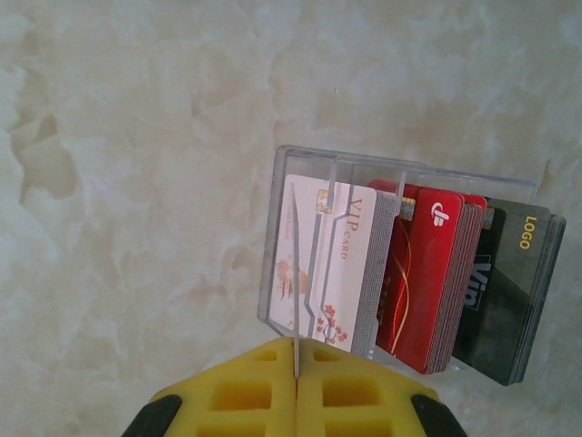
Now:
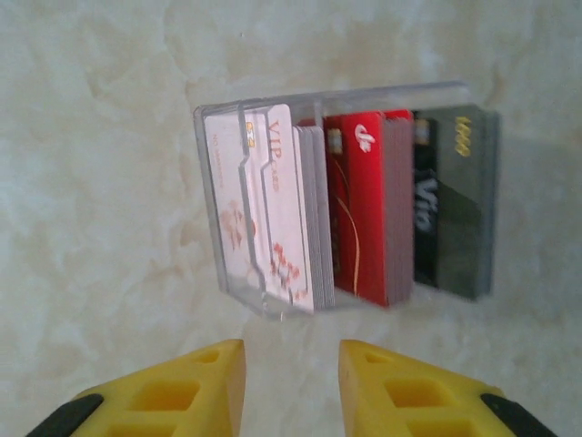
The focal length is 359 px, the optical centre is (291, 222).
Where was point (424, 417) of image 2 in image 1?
on the gripper
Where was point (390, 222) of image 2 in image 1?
[446, 296]
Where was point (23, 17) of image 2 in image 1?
[152, 36]
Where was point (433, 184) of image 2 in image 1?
[488, 268]
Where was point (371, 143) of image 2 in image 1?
[445, 221]
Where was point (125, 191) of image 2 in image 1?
[195, 207]
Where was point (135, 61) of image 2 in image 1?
[238, 93]
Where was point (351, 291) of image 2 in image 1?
[387, 349]
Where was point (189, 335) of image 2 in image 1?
[216, 354]
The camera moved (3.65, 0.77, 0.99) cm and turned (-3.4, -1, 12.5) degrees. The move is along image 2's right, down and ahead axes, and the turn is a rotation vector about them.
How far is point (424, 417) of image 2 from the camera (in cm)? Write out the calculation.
Same point in image 1: it moves with the camera, so can't triangulate
Estimated depth ≈ 5.8 cm
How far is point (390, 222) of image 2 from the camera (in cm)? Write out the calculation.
Same point in image 1: (446, 296)
Lens distortion: small
Without the rotation = (446, 296) rotated by (3.4, 1, -12.5) degrees = (462, 239)
Shift in x = 462 - 390 = 72 px
Pixels from centre = 462 - 291 = 171 px
Depth = (focal length * move right - pixels from centre * move ahead) / shift = (359 * 3.65 - 171 * 0.99) / 72 = (1310.35 - 169.29) / 72 = 1141.06 / 72 = 15.8 cm
